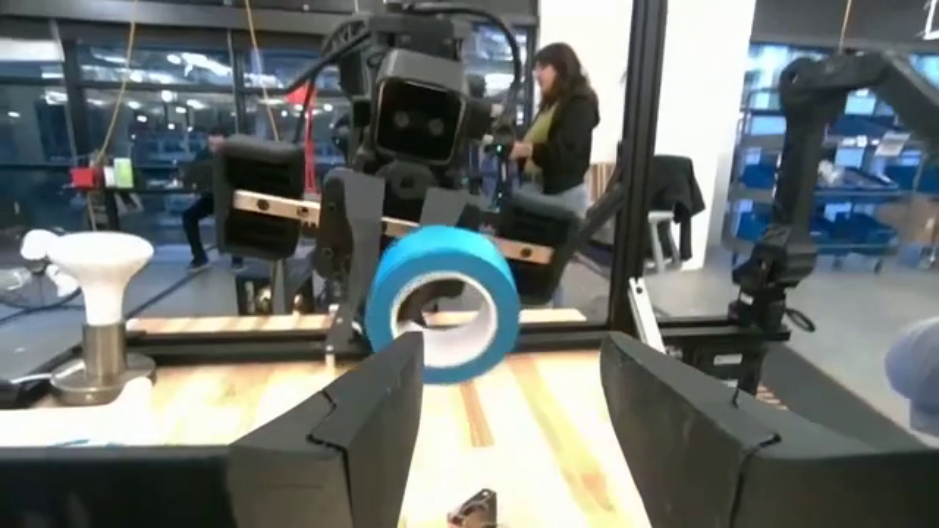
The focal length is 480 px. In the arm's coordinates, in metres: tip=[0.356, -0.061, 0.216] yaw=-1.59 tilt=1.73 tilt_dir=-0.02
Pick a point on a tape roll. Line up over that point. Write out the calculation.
Tape roll: pixel (442, 254)
Going straight down, the gripper lands: below the image
Error right in the image ≈ -0.021 m
Error up in the image ≈ 0.068 m
Image right, in the arm's axes = (cos(yaw), sin(yaw)) = (cos(-1.59), sin(-1.59)) = (-0.019, -1.000)
Image up, in the arm's axes = (-sin(yaw), cos(yaw)) = (1.000, -0.019)
Move = error right × image right + error up × image up = -0.021 × (-0.019, -1.000) + 0.068 × (1.000, -0.019) = (0.068, 0.020) m
New position = tip + move = (0.356, -0.061) + (0.068, 0.020) = (0.424, -0.041) m
Length of the move = √(0.068² + 0.020²) = 0.071 m
Already lined up (within 0.02 m)? 0.071 ≥ 0.02, so no
